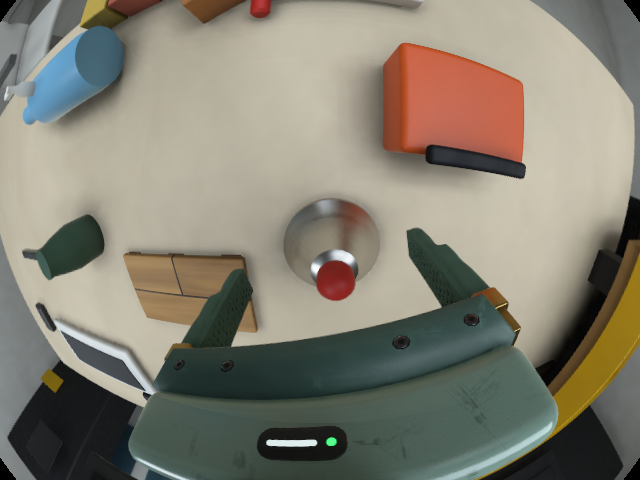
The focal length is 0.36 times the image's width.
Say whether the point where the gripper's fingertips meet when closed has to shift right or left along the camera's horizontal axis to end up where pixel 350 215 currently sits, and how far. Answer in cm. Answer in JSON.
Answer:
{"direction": "right", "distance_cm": 2.5}

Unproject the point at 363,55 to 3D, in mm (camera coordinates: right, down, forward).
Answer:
(41, -175, 170)

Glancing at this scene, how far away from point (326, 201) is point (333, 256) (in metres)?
0.059

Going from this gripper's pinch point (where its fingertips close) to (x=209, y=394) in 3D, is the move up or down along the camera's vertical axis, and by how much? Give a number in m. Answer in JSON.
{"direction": "down", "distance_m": 0.028}

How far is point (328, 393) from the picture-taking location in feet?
0.153

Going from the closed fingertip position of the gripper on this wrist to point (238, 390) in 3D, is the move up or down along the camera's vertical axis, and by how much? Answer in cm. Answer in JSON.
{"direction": "down", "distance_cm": 2.5}

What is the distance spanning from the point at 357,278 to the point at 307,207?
92mm

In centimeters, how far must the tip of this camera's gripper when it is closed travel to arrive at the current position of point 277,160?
11.7

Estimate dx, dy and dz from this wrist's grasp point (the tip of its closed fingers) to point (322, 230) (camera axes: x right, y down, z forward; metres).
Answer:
(-0.001, -0.023, 0.052)

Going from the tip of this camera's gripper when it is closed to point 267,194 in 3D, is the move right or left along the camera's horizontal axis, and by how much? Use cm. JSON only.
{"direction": "left", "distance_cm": 5.5}

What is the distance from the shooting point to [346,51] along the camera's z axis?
0.554 ft

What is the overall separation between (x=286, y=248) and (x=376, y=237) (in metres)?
0.091

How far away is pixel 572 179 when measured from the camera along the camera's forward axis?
0.663 ft

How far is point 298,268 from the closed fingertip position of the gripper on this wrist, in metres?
0.089

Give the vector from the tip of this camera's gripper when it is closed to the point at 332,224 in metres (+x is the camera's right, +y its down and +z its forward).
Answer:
(0.008, -0.029, 0.054)

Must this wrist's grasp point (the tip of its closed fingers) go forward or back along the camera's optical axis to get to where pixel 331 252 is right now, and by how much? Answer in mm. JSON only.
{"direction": "forward", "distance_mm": 34}

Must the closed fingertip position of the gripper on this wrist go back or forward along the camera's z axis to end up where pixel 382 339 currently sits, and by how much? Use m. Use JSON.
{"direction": "back", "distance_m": 0.095}

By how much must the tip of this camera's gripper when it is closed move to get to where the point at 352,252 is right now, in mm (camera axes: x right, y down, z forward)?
(23, -5, 39)

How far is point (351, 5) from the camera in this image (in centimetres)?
14.6

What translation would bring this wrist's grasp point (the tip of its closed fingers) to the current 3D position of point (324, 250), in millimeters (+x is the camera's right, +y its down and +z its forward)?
(0, -7, 36)
